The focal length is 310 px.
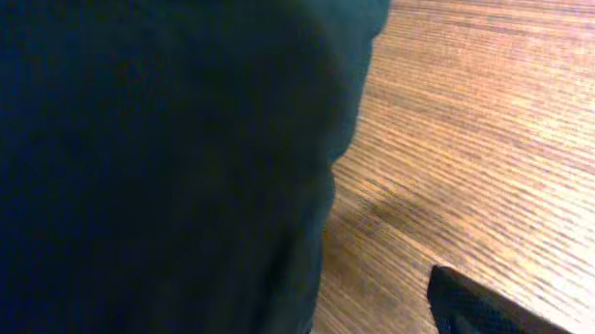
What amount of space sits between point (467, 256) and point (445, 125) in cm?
6.0

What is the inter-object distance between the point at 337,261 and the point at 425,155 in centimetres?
6.9

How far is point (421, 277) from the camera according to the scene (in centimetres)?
14.2

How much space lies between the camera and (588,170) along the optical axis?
119 mm

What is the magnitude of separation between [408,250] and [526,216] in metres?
0.05

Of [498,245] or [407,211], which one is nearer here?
[498,245]

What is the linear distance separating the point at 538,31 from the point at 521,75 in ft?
0.07

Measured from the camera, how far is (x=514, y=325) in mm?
62

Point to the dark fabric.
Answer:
[132, 137]

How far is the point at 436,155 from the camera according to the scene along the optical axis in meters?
0.15

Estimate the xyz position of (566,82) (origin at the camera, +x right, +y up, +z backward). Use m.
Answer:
(0.110, 0.035, -0.129)

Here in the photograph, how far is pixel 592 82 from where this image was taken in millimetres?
125

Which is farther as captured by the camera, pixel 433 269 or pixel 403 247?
pixel 403 247

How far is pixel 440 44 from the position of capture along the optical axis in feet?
0.53

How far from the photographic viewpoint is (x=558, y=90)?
0.13 meters

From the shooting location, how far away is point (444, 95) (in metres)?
0.15

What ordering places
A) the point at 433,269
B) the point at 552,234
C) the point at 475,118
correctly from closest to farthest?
the point at 433,269 < the point at 552,234 < the point at 475,118

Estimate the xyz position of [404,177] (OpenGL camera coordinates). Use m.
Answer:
(0.053, -0.005, -0.156)
